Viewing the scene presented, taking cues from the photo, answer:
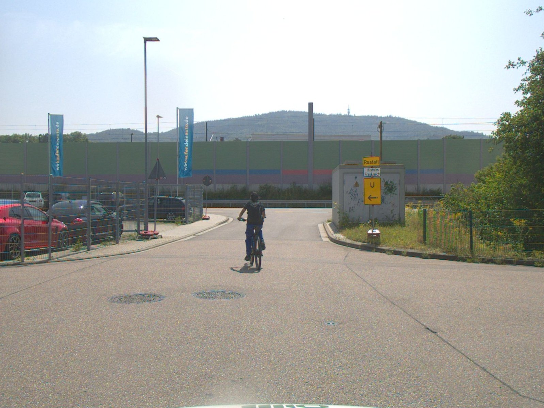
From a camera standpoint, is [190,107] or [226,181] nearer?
[190,107]

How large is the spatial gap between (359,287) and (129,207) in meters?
12.5

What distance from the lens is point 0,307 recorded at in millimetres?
7414

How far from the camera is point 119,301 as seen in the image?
7.94 m

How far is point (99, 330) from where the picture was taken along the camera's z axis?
248 inches

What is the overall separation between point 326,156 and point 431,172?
11.3 meters

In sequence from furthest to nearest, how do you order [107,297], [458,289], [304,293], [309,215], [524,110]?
[309,215] → [524,110] → [458,289] → [304,293] → [107,297]

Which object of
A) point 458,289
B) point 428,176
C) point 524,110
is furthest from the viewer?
point 428,176

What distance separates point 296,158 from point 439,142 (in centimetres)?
1536

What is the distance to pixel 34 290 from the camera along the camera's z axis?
890 centimetres

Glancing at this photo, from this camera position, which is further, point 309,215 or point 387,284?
point 309,215

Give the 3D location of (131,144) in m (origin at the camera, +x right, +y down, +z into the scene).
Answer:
(-16.11, -6.50, 62.37)

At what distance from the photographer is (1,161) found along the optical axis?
209 feet

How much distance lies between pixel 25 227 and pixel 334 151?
161 ft

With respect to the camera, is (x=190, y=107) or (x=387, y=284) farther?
(x=190, y=107)

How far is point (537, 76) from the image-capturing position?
20249 mm

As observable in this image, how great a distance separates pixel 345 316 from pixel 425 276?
15.1 feet

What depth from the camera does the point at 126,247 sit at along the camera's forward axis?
1730 centimetres

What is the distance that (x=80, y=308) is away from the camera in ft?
24.5

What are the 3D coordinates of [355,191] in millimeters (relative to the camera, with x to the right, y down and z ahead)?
(3867, -535, 25622)

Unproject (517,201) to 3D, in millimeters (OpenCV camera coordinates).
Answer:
(8534, -103, 19339)

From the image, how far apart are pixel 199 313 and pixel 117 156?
58211 millimetres

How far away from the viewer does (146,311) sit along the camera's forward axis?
730 cm
